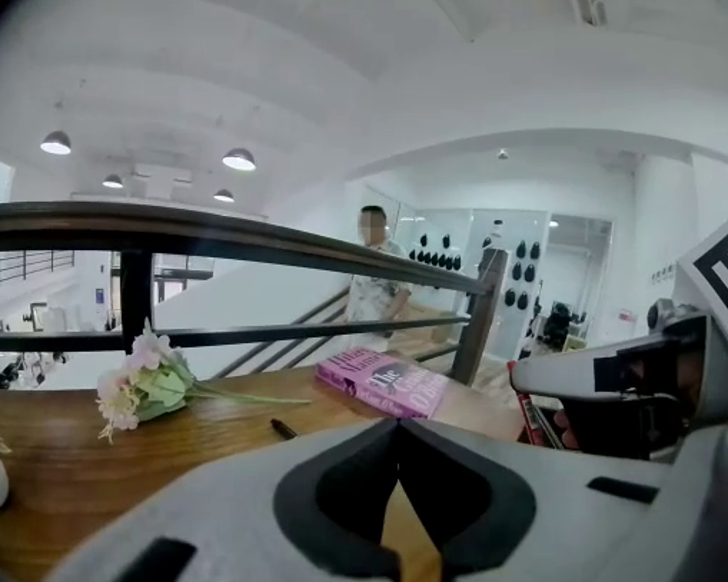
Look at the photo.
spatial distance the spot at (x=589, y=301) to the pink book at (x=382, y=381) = 4.28 m
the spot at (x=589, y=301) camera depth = 2.48 m
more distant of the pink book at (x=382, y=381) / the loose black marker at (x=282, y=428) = the pink book
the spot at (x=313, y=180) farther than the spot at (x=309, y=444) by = 3.53 m
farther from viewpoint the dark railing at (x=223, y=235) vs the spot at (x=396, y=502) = the dark railing at (x=223, y=235)
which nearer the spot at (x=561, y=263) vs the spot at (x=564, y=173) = the spot at (x=564, y=173)
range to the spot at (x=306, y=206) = 3.85 m
